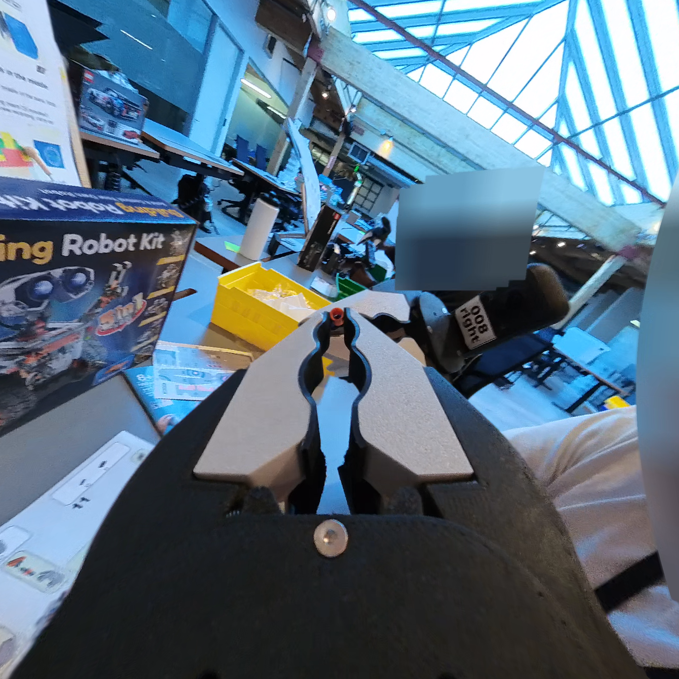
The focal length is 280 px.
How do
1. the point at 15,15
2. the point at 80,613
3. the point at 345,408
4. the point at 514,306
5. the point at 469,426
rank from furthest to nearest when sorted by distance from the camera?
the point at 345,408 > the point at 15,15 > the point at 514,306 > the point at 469,426 > the point at 80,613

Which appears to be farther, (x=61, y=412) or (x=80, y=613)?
(x=61, y=412)

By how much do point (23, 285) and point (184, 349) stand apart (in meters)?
0.28

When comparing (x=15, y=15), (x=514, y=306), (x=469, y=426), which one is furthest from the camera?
(x=15, y=15)

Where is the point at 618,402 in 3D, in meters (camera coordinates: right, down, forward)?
(2.732, 0.622, 2.791)

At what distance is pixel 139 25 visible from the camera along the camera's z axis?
374.1 cm

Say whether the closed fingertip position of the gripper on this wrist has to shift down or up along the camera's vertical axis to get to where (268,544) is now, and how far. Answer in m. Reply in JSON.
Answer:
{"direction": "down", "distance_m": 0.050}

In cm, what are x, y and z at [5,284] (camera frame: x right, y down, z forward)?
(-23.0, -3.8, 19.6)

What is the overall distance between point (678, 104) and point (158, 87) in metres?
7.78

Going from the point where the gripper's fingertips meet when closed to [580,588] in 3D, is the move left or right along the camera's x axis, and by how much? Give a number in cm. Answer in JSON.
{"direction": "right", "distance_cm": 4.1}

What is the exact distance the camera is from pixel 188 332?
52.6 centimetres

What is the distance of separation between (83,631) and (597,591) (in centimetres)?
40.5

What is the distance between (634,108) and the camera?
4621mm

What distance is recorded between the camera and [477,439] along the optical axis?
72 millimetres

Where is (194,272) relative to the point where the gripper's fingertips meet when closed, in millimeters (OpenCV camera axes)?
(-374, -159, 582)

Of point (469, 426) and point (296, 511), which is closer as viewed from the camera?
point (469, 426)

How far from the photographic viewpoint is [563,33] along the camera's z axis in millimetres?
4769

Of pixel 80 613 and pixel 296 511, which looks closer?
pixel 80 613

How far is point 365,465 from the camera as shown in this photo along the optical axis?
0.236ft

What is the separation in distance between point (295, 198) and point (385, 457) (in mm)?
5145

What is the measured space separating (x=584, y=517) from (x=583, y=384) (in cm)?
619.0

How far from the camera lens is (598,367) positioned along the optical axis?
4.73 meters

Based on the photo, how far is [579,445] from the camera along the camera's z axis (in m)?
0.35

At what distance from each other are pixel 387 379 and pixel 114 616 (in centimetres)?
7.4

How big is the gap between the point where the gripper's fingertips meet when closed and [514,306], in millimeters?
142

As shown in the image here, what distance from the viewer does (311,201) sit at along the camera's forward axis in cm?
134.1

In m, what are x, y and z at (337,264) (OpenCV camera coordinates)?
(-0.011, -0.347, 1.314)
